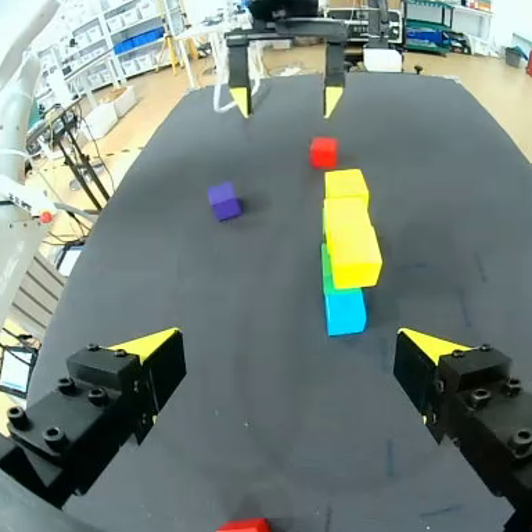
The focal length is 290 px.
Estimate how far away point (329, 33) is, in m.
0.259
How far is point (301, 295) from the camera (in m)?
0.265
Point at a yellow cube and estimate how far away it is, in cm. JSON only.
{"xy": [341, 182], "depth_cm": 22.9}
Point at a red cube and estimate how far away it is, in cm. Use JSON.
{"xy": [323, 150], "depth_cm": 36.6}
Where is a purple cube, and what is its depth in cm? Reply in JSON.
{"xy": [222, 196], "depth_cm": 32.2}
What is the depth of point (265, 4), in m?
0.209
